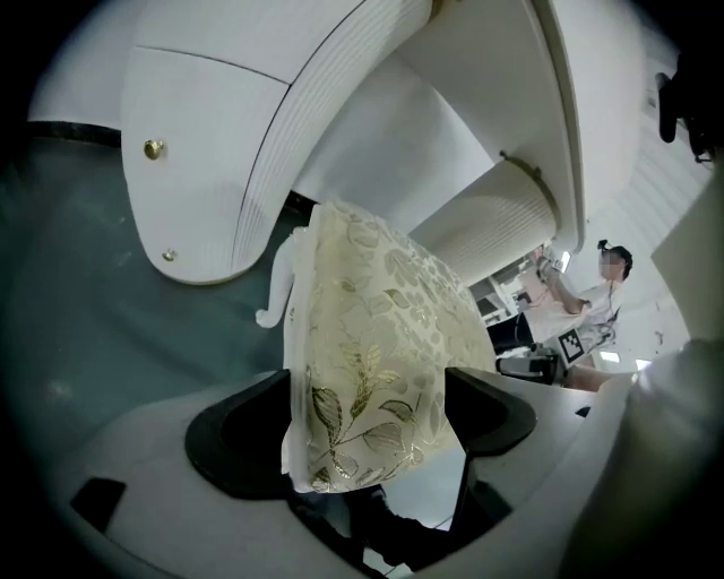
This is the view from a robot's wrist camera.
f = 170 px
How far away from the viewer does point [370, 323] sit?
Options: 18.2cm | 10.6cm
10.6cm
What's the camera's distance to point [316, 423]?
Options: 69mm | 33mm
69mm
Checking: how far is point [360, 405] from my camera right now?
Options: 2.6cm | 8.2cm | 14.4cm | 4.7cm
8.2cm
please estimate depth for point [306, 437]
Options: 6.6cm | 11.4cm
6.6cm
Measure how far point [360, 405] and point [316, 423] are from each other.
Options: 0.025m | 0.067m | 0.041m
0.025m
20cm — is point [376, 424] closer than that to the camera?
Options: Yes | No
Yes
